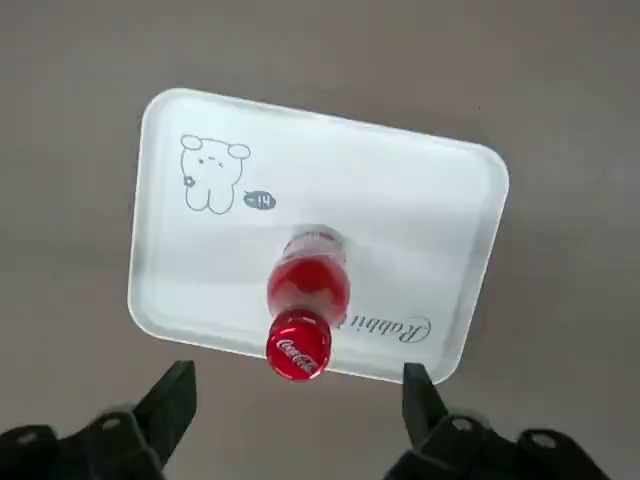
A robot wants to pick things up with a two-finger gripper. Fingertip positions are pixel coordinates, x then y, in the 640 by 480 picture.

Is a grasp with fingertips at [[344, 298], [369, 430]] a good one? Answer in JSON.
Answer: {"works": false, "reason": "slips"}

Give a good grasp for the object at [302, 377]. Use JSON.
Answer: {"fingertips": [[252, 314], [352, 333]]}

